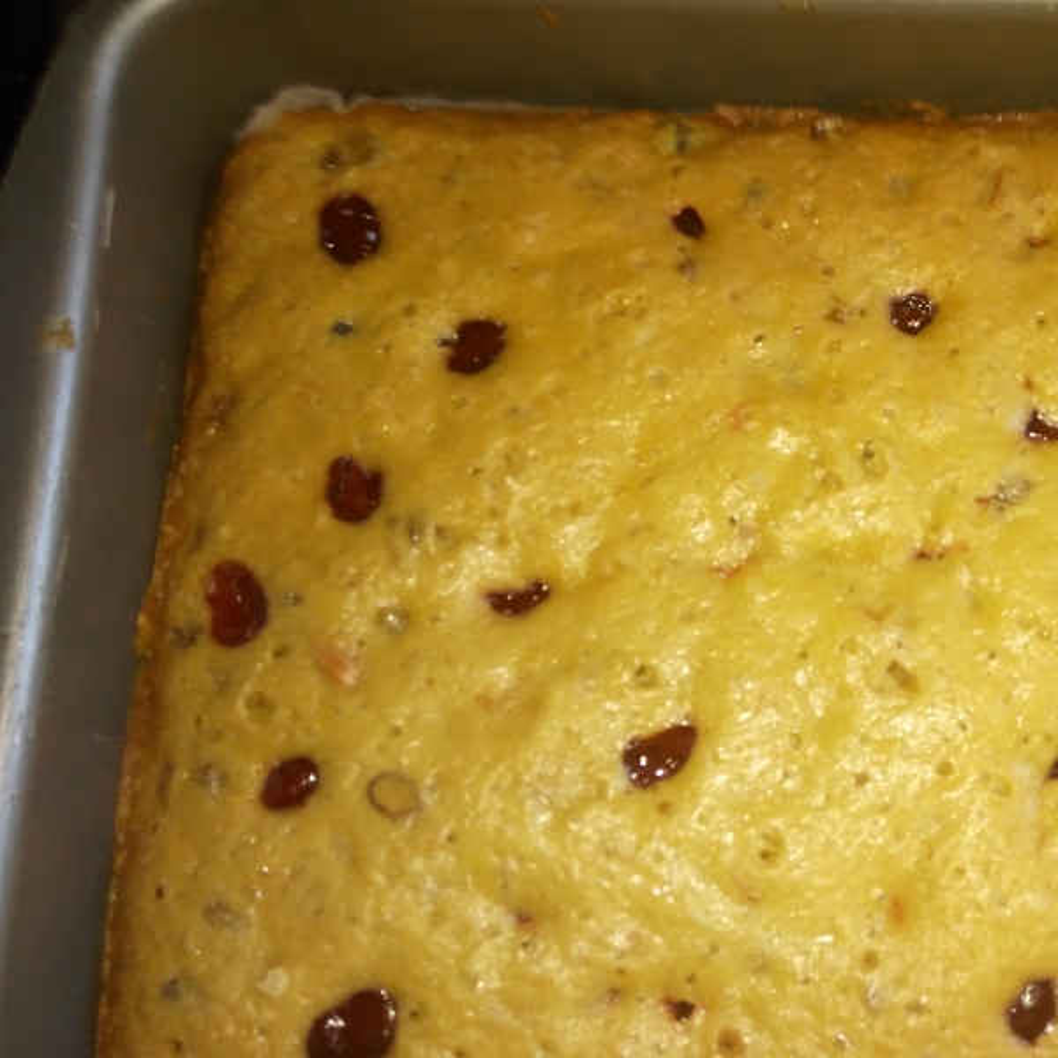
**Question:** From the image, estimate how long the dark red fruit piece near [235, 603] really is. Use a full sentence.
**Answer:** The longest visible dimension of the dark red fruit piece near [235, 603] is 0.014 m.

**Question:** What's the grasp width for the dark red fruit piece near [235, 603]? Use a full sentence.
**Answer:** The dark red fruit piece near [235, 603] measures 0.010 m across.

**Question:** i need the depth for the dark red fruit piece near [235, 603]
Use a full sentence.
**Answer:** The image puts the dark red fruit piece near [235, 603] at a depth of 0.291 m.

